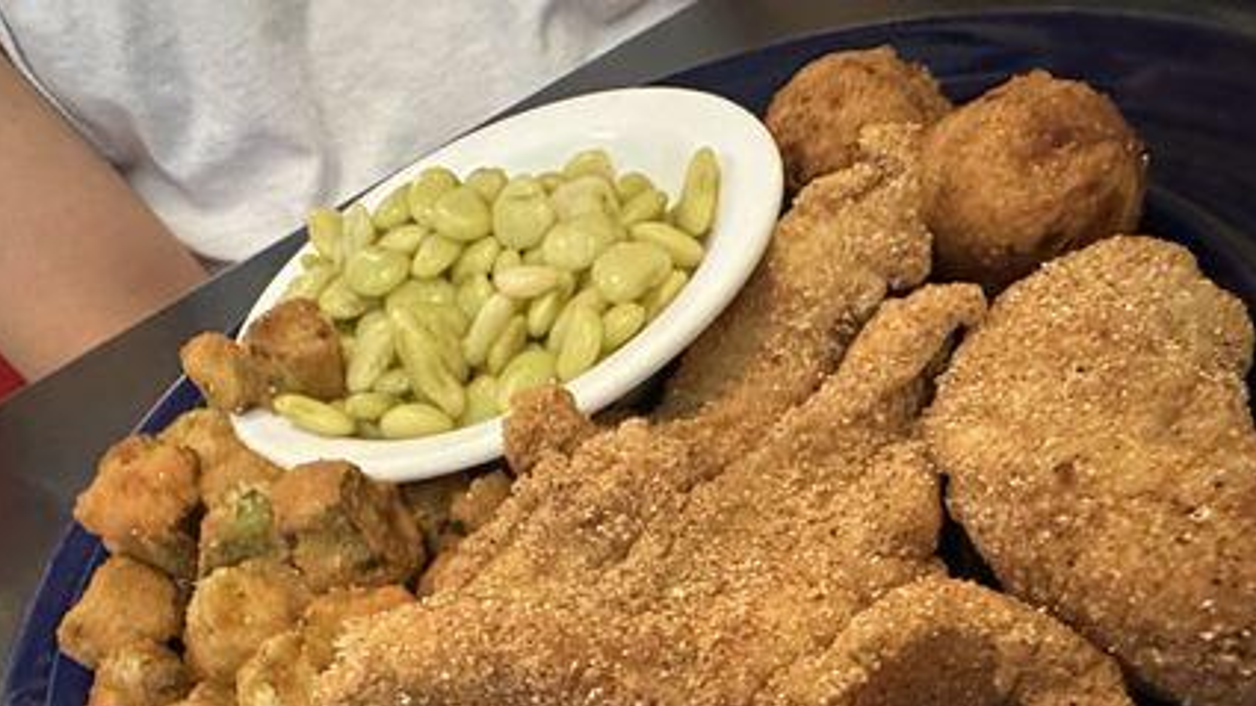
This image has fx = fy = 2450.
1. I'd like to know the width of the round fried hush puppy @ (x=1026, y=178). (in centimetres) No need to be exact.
That'd be about 4 cm.
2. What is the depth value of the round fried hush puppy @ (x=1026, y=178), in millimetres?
It's about 484 mm away.
